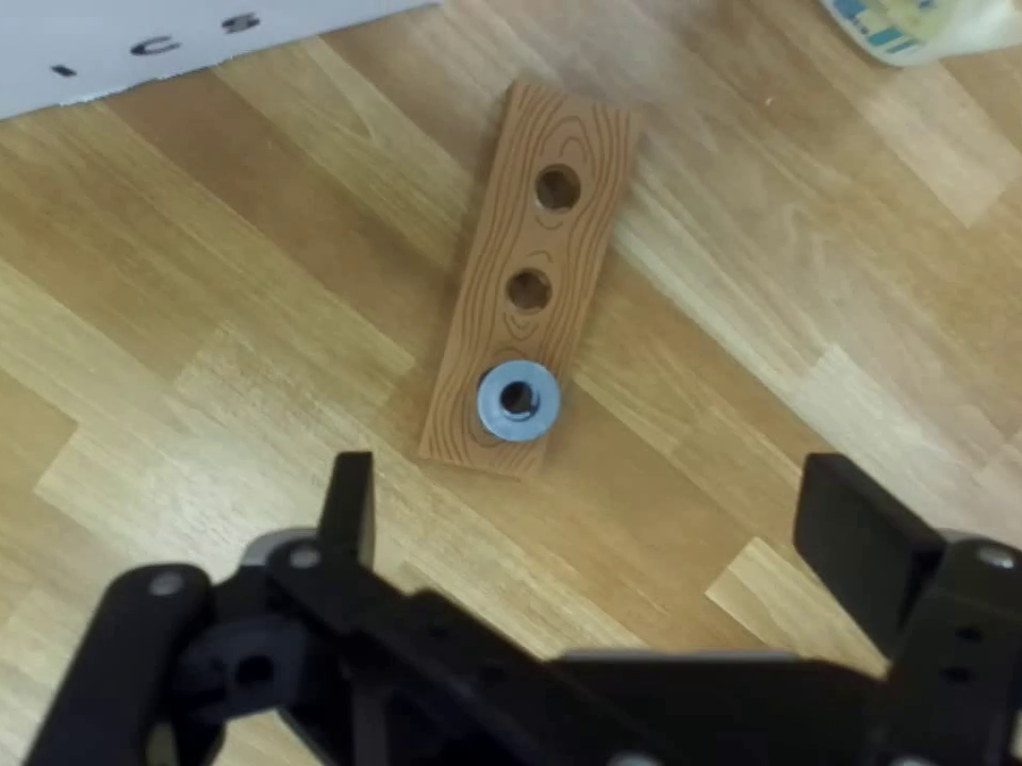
- What does the nut measure across, in millimetres?
- 26 mm, roughly.
- Camera-to-wooden block range, in millimetres?
- The depth is 234 mm.
- What's the range from the camera to the nut, in millimetres?
- Somewhere near 241 mm.
